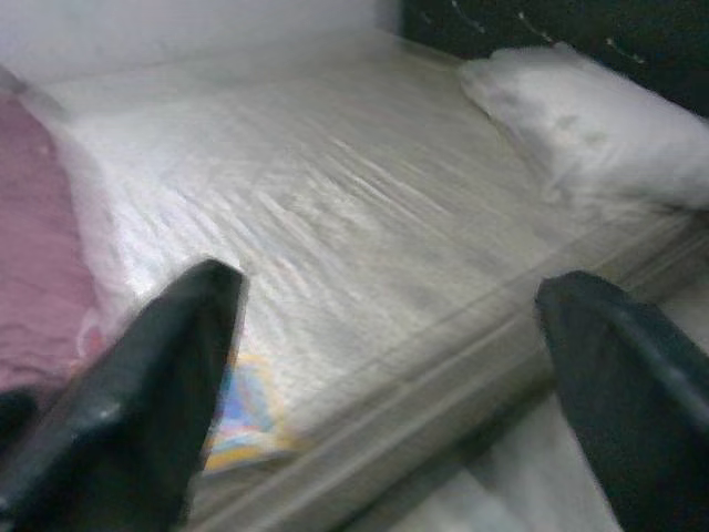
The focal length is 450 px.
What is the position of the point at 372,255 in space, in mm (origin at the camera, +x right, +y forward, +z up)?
(29, 740, 10)

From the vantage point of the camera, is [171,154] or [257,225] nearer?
[257,225]

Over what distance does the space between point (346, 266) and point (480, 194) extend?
338mm

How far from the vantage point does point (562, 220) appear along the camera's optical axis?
825 mm

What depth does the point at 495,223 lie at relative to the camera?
813 mm

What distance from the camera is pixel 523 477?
87.0 cm

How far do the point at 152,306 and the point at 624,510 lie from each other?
86 mm

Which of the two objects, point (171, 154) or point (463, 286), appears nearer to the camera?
point (463, 286)

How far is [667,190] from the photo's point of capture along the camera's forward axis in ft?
2.855

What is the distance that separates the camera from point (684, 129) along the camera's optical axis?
0.847 meters

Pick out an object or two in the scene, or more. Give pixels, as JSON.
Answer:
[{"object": "mauve-pink cloth", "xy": [38, 255]}]

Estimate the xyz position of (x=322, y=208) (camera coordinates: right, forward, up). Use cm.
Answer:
(-6.0, 84.7, 9.8)

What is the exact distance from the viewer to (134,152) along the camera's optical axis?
1027 millimetres

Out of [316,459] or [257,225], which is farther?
[257,225]

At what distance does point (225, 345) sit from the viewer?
3.66 inches

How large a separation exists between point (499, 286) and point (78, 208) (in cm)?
76.9

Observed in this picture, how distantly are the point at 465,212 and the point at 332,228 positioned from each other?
0.820 ft

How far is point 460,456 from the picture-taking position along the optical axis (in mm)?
901
